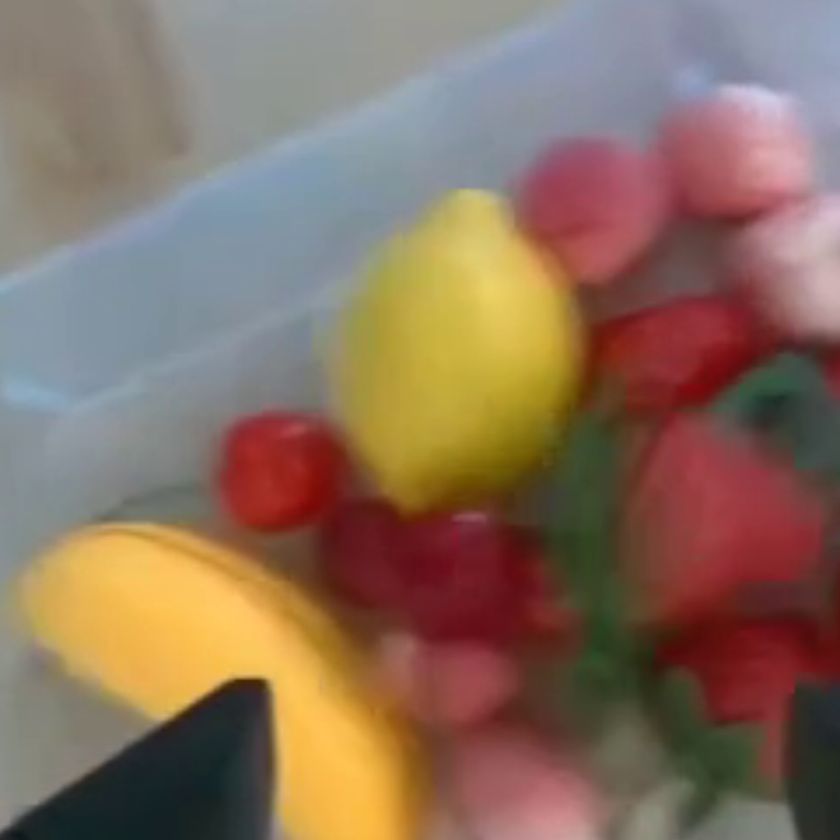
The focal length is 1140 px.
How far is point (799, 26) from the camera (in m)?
0.22
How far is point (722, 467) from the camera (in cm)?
18.2
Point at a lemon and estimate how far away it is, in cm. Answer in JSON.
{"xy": [453, 344], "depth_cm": 19.1}
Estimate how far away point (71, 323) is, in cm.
24.4
